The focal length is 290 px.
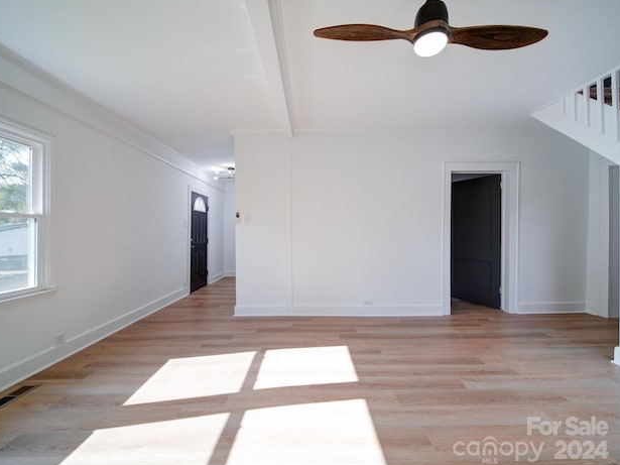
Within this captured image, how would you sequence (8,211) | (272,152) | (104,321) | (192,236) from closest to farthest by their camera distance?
(8,211)
(104,321)
(272,152)
(192,236)

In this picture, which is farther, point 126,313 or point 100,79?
point 126,313

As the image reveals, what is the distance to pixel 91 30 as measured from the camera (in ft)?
7.00

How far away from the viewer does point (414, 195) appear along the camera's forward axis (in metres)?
4.41

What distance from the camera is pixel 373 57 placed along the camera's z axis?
2514mm

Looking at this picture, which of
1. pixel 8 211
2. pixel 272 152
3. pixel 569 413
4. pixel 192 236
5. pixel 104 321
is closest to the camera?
pixel 569 413

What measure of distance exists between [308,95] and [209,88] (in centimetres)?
105

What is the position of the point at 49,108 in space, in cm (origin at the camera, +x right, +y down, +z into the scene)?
(-248, -118, 277)

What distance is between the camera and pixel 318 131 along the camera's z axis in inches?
174

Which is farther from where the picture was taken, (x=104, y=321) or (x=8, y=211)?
(x=104, y=321)

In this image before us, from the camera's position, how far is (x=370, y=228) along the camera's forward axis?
14.4ft

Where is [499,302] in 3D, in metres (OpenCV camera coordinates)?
(3.00, 1.10, 4.62)

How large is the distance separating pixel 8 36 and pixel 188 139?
2516mm

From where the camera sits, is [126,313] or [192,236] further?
[192,236]

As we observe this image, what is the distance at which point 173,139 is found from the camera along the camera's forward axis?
466cm

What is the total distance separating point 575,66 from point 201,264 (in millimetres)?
6798

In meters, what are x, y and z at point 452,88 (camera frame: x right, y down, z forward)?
(1.49, -1.51, 3.08)

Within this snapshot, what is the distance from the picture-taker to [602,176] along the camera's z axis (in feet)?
14.4

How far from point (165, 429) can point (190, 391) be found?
430 millimetres

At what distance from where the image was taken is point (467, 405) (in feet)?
6.87

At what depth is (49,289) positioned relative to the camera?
2.74m

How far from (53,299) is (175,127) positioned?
101 inches

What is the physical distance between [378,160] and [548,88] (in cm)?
204
